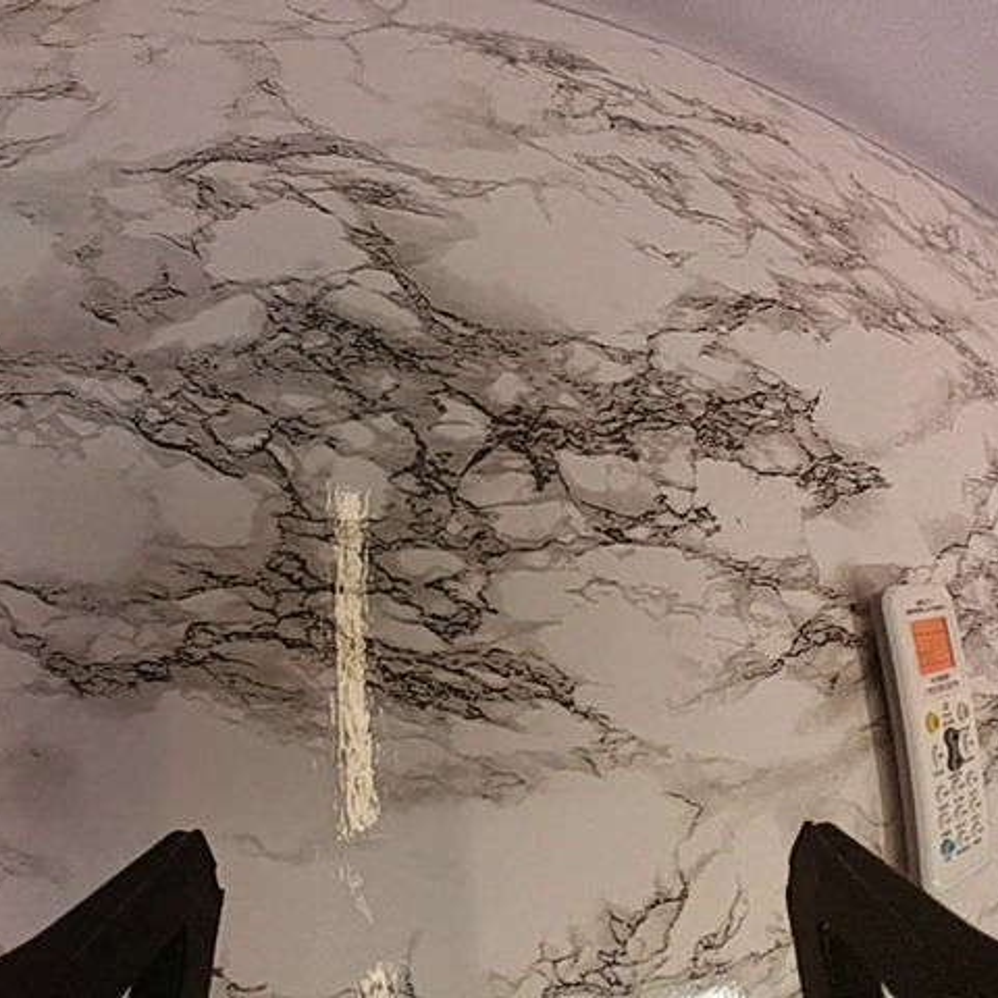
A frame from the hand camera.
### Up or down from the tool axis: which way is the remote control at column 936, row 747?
Move down.

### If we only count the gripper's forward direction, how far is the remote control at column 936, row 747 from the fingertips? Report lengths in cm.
It's 11.3 centimetres.

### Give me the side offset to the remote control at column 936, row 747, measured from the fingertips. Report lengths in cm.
It's 17.6 centimetres to the right.

